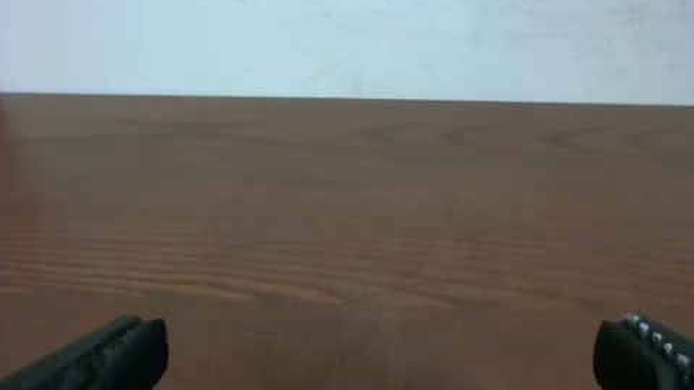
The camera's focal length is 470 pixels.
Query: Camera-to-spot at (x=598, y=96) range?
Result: about 22.6in
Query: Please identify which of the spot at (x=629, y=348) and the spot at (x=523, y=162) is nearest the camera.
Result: the spot at (x=629, y=348)
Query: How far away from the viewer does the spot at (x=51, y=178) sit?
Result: about 18.9in
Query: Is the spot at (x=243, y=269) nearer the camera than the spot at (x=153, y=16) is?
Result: yes
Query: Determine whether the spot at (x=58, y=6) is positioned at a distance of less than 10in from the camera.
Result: no
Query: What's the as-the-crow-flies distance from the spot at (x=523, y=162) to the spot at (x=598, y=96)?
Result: about 7.9in
